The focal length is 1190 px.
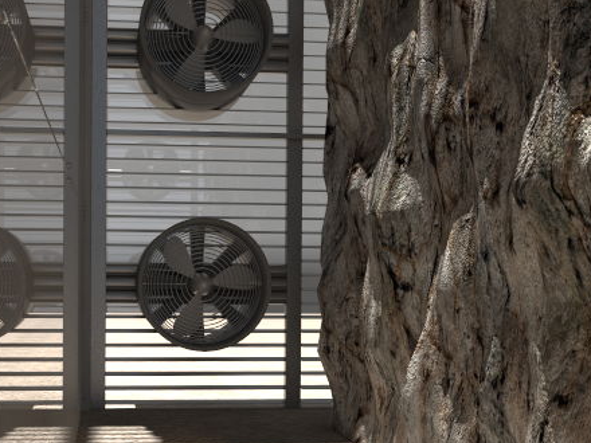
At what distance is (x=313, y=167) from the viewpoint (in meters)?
16.0

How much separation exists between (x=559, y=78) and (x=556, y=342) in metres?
1.50

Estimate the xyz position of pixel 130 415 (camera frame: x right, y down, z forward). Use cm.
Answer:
(-204, 241, 1461)

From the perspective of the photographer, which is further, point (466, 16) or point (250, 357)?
point (250, 357)

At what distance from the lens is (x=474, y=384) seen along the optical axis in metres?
8.61

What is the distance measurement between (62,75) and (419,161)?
10.9ft

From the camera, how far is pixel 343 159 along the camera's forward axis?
1365 centimetres

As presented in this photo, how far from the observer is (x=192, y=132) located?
50.7ft

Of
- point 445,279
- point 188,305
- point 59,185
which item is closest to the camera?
point 59,185

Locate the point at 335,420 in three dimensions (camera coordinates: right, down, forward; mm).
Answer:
(446, 2249, 13335)

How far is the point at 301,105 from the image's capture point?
15.8 metres

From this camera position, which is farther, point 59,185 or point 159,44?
point 159,44

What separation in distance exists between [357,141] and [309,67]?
312 centimetres

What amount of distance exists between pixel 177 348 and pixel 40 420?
10.1m

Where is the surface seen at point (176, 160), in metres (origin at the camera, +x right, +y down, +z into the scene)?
(-1.54, -0.79, 15.46)

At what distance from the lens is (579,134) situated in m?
6.30

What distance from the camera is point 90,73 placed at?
15318 mm

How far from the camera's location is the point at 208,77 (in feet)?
51.8

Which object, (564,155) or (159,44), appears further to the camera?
(159,44)

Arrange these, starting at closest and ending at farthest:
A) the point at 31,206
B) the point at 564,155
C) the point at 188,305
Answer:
the point at 31,206 < the point at 564,155 < the point at 188,305

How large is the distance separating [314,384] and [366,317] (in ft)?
15.0

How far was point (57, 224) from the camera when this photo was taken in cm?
717

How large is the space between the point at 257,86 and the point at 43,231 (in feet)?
34.0
